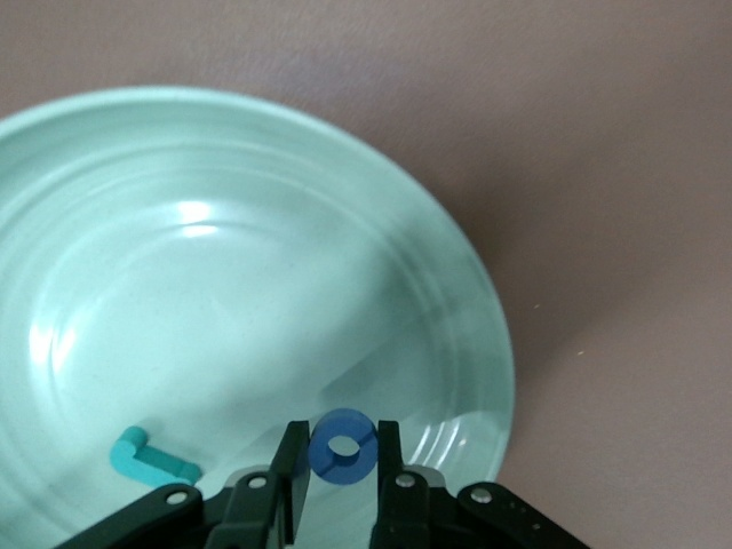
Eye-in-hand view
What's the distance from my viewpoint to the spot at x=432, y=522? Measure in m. 0.106 metres.
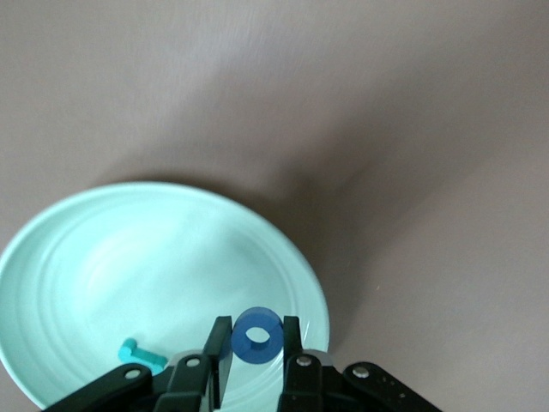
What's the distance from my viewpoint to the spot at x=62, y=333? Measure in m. 0.215 metres.
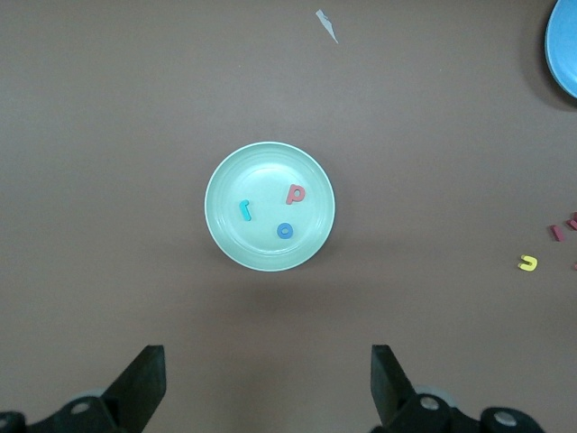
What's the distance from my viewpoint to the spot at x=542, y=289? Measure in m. 0.572 metres.
